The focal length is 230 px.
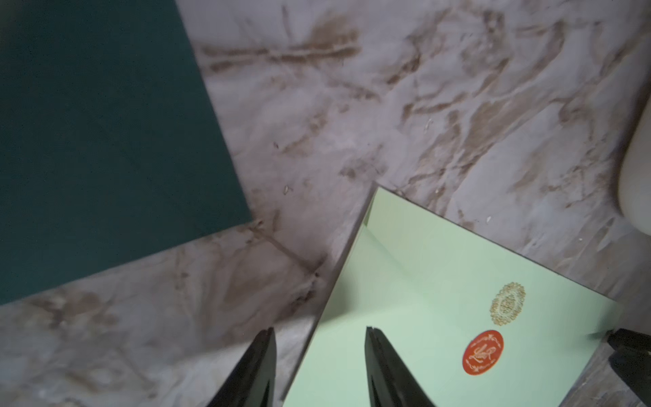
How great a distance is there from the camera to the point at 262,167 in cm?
8.6

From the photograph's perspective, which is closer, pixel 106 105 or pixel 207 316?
pixel 106 105

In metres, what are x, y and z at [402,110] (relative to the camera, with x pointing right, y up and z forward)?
(0.034, 0.039, 0.094)

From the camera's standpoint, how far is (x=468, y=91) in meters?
0.099

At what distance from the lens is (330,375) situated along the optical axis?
0.118 metres

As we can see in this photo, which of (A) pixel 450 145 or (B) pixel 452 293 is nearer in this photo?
(A) pixel 450 145

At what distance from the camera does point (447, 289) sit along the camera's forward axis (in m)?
0.123

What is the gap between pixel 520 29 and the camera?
0.098 m

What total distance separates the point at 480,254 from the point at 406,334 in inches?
2.27

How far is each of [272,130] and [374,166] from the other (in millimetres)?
44

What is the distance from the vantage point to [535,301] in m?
0.143

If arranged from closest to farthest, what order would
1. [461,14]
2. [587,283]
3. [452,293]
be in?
[461,14]
[452,293]
[587,283]

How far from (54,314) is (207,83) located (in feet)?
0.309

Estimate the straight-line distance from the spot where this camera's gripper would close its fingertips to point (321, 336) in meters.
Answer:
0.017

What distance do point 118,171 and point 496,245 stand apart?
0.564 ft

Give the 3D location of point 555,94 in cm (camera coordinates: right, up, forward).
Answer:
(11.3, 5.2, 11.0)

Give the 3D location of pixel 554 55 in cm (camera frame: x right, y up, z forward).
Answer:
(10.7, 6.7, 10.5)

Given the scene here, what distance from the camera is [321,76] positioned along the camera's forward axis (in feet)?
0.275

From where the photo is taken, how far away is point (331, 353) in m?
0.114

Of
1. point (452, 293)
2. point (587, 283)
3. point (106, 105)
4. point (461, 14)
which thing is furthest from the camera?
point (587, 283)

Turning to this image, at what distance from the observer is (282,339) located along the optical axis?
0.106 metres

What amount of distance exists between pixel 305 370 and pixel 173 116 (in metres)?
0.117

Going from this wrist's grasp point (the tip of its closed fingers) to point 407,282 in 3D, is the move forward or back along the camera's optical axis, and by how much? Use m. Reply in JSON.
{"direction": "forward", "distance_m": 0.020}

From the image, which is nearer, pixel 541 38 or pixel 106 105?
pixel 106 105

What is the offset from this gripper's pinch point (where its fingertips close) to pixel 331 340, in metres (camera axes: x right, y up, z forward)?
(0.004, -0.010, 0.017)

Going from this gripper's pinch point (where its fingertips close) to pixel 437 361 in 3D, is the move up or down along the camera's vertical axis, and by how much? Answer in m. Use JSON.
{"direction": "down", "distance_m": 0.033}

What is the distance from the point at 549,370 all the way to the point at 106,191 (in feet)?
0.912
